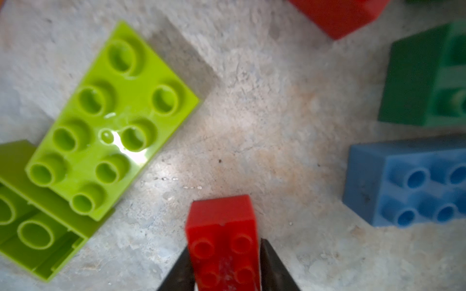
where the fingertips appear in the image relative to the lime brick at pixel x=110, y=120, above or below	below
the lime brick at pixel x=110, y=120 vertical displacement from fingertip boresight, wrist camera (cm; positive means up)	+7.1
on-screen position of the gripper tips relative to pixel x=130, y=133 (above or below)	below
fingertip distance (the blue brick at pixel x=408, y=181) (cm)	8.9
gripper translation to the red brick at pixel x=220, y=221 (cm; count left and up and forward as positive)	(+0.3, +3.1, -1.1)
